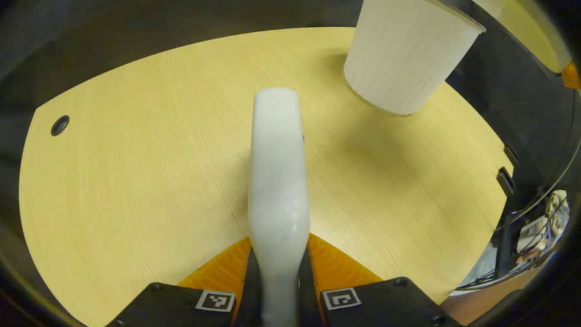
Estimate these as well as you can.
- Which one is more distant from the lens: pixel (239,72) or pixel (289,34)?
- pixel (289,34)
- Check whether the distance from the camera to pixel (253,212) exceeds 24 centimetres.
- no
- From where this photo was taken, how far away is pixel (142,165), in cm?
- ~23.8 centimetres
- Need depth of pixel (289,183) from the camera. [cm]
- ~12.8 centimetres
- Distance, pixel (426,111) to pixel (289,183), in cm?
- ~47.0 centimetres
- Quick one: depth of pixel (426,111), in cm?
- ~41.9 centimetres
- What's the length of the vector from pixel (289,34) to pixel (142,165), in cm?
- ~51.0 centimetres
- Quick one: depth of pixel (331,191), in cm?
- ~27.6 centimetres
